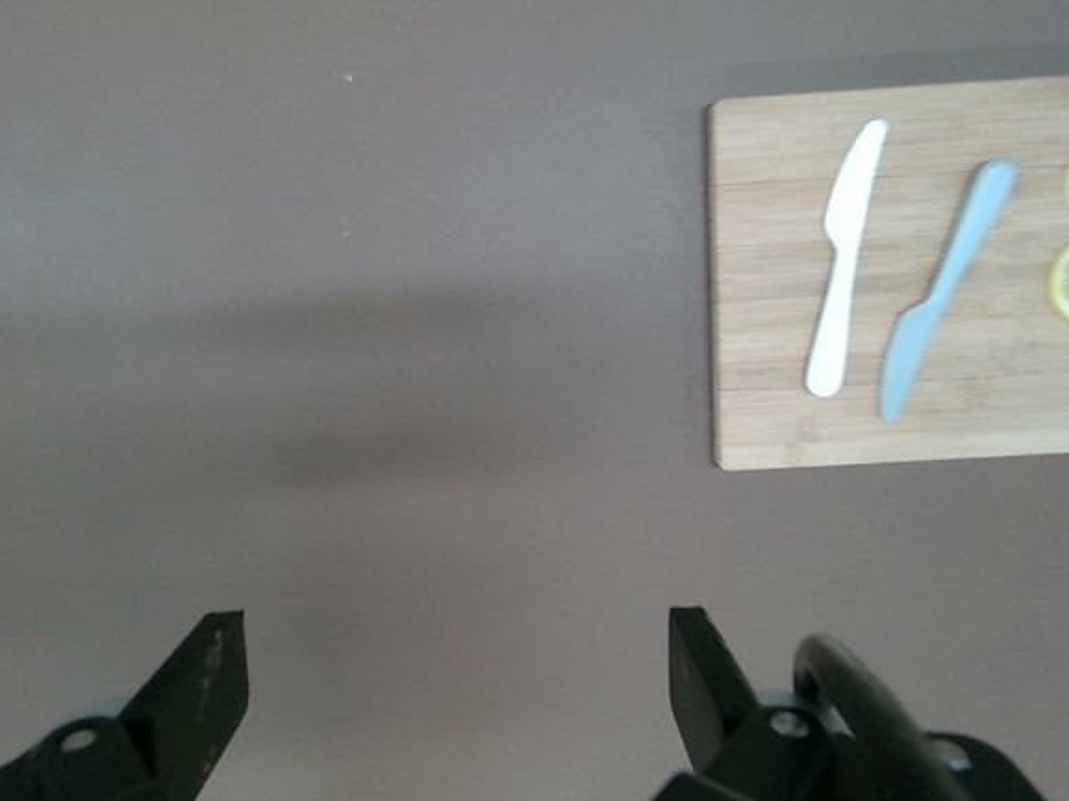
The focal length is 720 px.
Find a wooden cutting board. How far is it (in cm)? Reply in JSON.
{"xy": [1005, 382], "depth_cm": 46.6}
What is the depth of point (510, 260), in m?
0.47
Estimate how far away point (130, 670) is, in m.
0.52
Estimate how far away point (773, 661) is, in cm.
50.9
